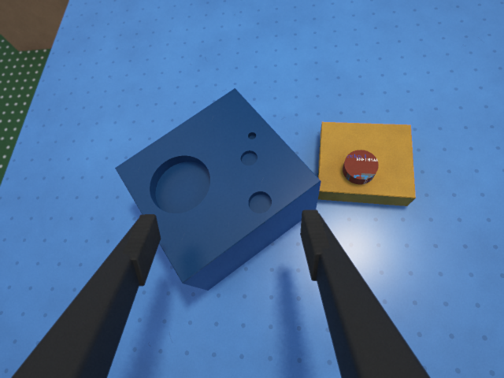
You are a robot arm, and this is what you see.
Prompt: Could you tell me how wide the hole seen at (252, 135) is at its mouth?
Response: ~6 mm

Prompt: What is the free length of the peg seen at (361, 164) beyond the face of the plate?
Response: ~10 mm

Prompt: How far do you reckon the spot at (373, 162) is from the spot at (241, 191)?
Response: ~101 mm

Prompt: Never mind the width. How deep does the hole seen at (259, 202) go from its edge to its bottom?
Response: ~5 mm

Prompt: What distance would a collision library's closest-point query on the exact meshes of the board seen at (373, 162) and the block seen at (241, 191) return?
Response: ~6 mm

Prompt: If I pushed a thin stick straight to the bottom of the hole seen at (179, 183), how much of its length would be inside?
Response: ~9 mm

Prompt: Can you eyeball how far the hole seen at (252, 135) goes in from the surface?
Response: ~4 mm

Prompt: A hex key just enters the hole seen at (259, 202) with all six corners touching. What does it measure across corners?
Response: ~15 mm

